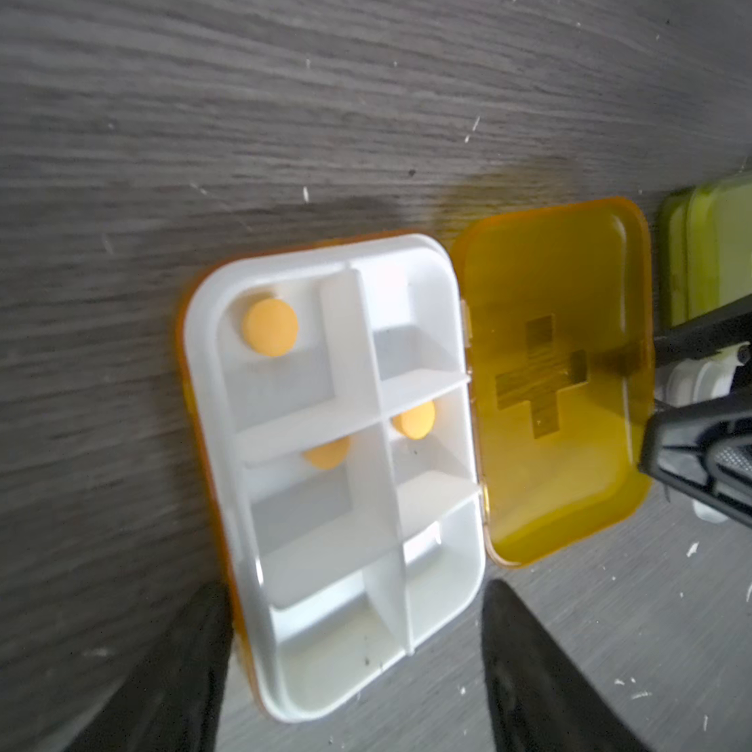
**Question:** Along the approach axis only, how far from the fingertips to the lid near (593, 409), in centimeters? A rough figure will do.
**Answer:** 6

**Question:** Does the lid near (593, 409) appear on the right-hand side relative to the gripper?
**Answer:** yes

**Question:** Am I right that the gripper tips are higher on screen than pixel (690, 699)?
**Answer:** yes

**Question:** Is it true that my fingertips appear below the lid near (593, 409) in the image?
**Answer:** yes

